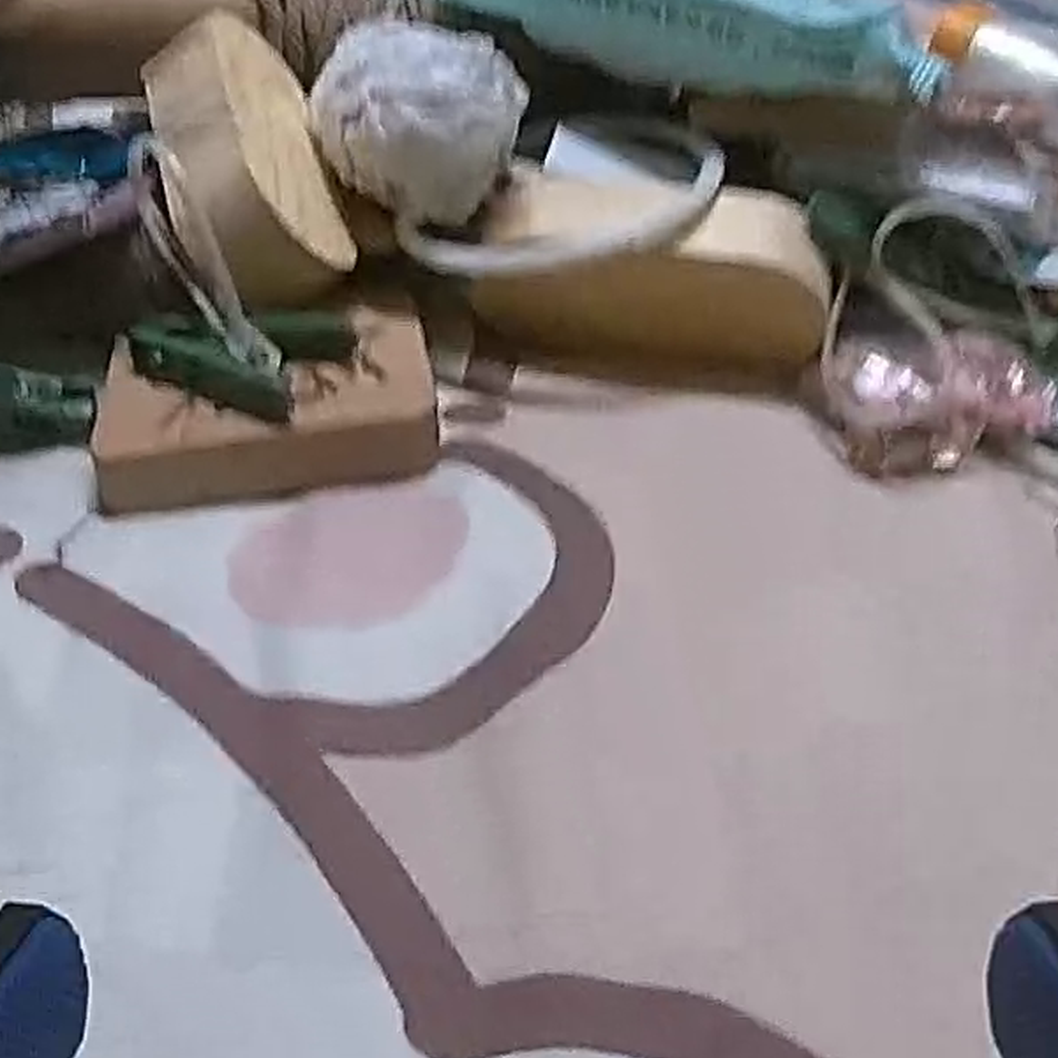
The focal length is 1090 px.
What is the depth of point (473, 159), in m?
0.231
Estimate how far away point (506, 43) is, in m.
0.258
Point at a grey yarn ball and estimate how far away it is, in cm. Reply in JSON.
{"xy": [413, 111], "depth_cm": 22.4}
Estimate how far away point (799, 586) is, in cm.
20.4
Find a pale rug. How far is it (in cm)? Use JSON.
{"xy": [626, 739], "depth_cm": 17.8}
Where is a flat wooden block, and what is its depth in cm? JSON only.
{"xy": [268, 447], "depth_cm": 21.4}
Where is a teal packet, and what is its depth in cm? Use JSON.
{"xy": [644, 7], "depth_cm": 23.1}
